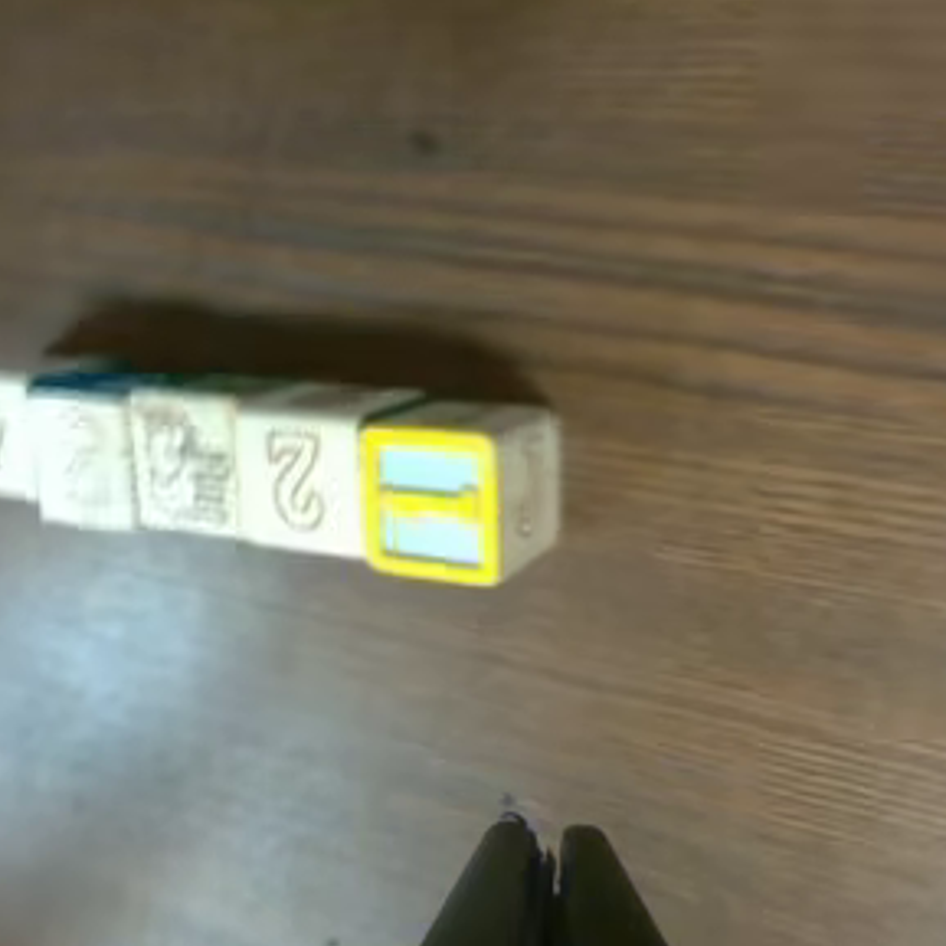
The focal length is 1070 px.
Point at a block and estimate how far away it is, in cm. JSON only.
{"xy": [459, 459], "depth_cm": 20.1}
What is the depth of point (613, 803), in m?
0.24
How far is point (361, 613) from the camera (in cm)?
25.7
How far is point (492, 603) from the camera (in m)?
0.24
